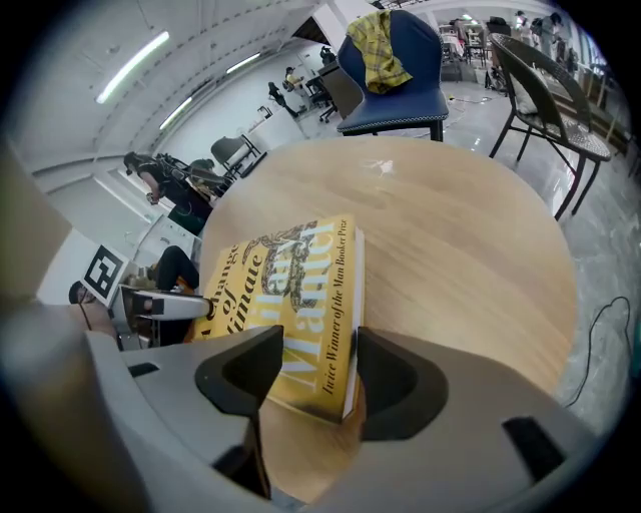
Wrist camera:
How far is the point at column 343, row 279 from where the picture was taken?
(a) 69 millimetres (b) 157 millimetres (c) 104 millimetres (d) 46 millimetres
(c)
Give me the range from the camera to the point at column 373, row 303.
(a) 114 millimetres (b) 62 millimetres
(a)
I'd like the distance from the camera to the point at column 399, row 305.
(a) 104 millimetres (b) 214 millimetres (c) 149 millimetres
(a)
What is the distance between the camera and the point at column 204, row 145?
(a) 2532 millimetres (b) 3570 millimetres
(a)
